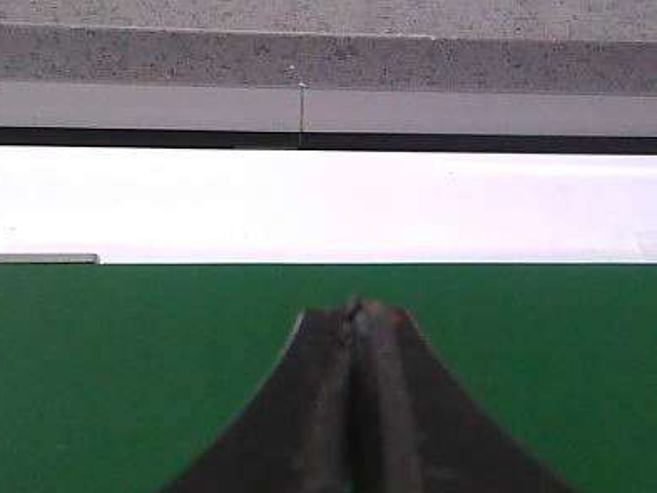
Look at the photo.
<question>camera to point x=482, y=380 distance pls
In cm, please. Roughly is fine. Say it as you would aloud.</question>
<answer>thirty-five centimetres</answer>
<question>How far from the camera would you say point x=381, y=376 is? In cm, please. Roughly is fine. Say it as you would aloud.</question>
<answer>nine centimetres</answer>
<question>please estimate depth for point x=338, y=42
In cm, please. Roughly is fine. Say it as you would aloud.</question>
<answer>forty-nine centimetres</answer>
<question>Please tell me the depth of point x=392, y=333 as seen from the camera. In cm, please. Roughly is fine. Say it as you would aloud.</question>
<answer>ten centimetres</answer>
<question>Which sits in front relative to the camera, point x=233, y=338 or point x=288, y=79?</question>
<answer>point x=233, y=338</answer>
